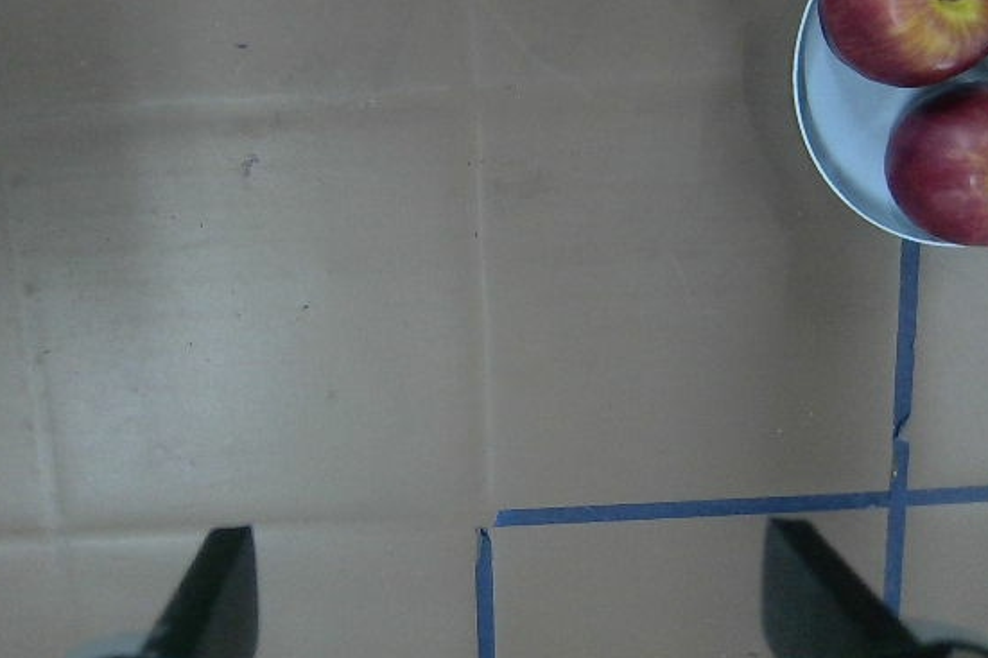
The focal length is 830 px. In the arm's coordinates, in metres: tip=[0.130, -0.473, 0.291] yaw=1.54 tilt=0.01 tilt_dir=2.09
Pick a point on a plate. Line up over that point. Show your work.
Plate: pixel (847, 112)
Going straight down, the gripper lands at: (465, 297)
Gap right in the image ≈ 0.201 m
Gap up in the image ≈ 0.093 m
Image right, in the arm's axes = (cos(yaw), sin(yaw)) = (cos(1.54), sin(1.54)) = (0.031, 1.000)
Image up, in the arm's axes = (-sin(yaw), cos(yaw)) = (-1.000, 0.031)
Move = gap right · image right + gap up · image up = 0.201 · (0.031, 1.000) + 0.093 · (-1.000, 0.031) = (-0.087, 0.204) m
Goal = tip + move = (0.130, -0.473) + (-0.087, 0.204) = (0.043, -0.269) m
Length of the move = √((-0.087)² + 0.204²) = 0.222 m
Lined up to begin with (within 0.02 m)? 0.222 ≥ 0.02, so no
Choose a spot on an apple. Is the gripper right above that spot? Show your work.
Apple: pixel (915, 4)
Going straight down, the gripper lands at: (465, 297)
Gap right in the image ≈ 0.196 m
Gap up in the image ≈ 0.136 m
Image right, in the arm's axes = (cos(yaw), sin(yaw)) = (cos(1.54), sin(1.54)) = (0.031, 1.000)
Image up, in the arm's axes = (-sin(yaw), cos(yaw)) = (-1.000, 0.031)
Move = gap right · image right + gap up · image up = 0.196 · (0.031, 1.000) + 0.136 · (-1.000, 0.031) = (-0.130, 0.200) m
Goal = tip + move = (0.130, -0.473) + (-0.130, 0.200) = (0.000, -0.273) m
Length of the move = √((-0.130)² + 0.200²) = 0.239 m
Lined up (within 0.02 m)? 0.239 ≥ 0.02, so no
